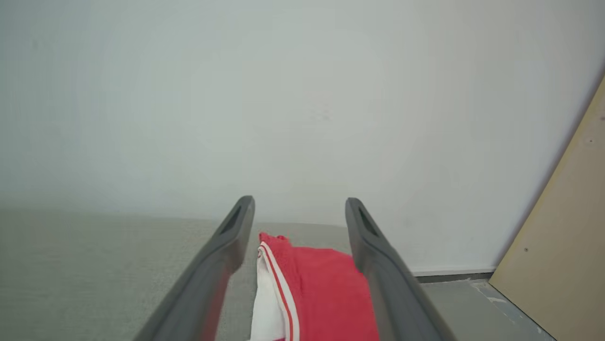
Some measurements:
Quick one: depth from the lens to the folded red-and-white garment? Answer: around 25.8 cm
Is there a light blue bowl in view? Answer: no
